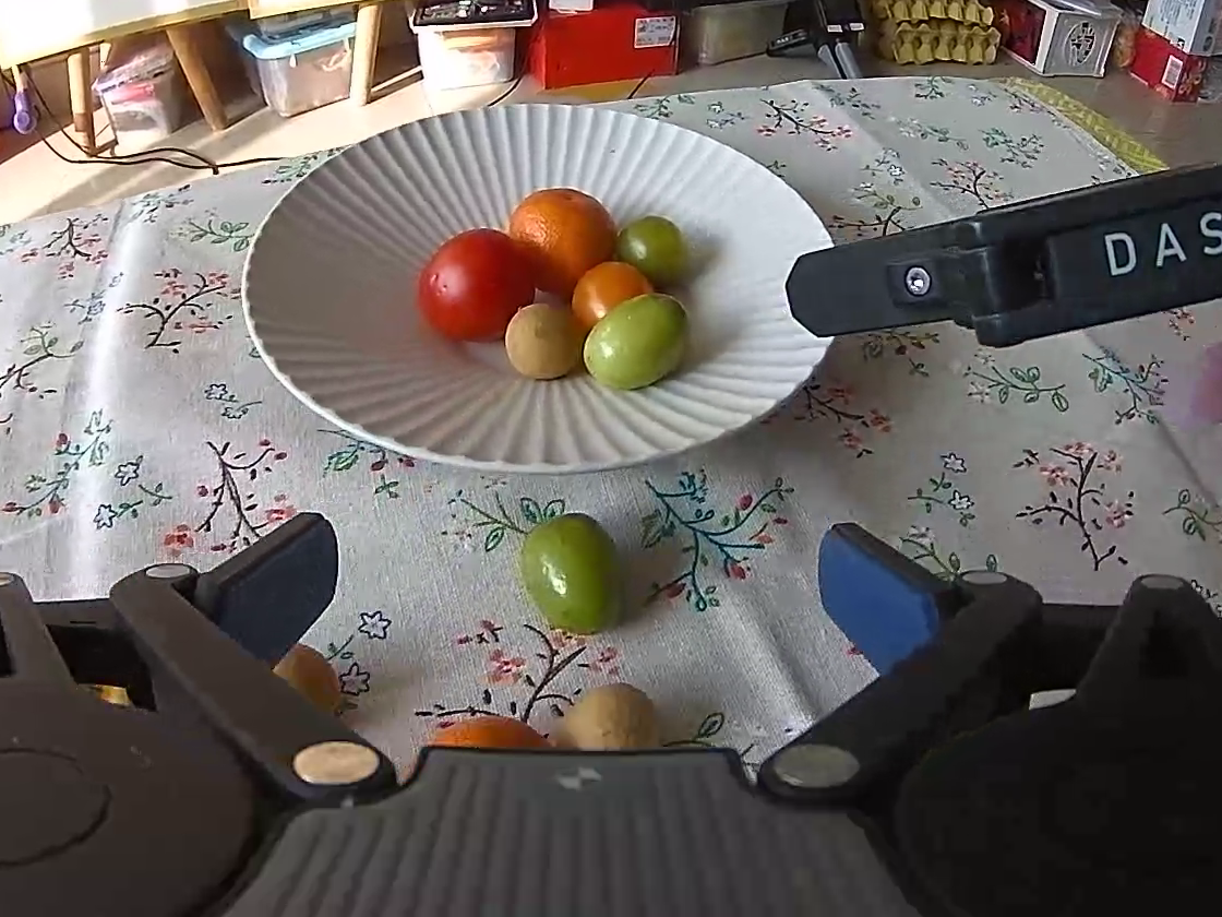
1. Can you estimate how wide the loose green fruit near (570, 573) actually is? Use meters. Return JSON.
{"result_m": 0.027}
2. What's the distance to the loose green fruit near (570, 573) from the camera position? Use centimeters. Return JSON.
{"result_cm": 20.6}
